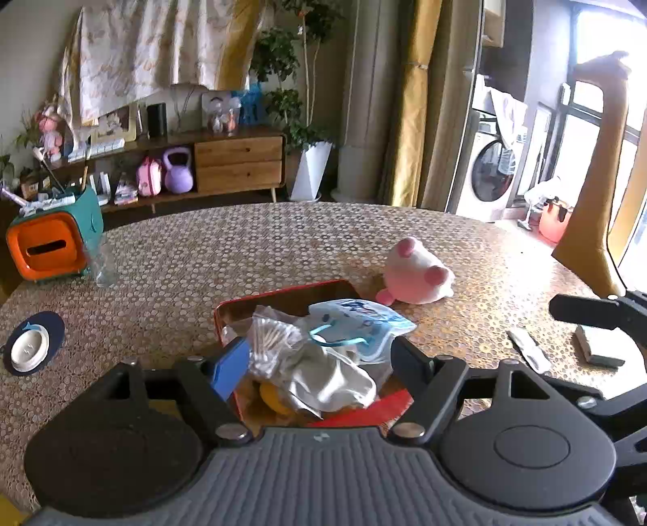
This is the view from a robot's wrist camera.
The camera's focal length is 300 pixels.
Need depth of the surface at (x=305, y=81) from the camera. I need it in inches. The camera is 62.1 inches from the surface at (x=305, y=81).
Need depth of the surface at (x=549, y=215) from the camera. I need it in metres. Estimated at 1.972 metres.
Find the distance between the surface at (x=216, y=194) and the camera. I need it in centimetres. 175.0 centimetres or so.
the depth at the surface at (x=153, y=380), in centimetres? Around 8.2 centimetres.
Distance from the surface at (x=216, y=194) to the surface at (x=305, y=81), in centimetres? Somewhere around 87.9 centimetres.
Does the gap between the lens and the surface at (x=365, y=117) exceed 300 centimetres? nope
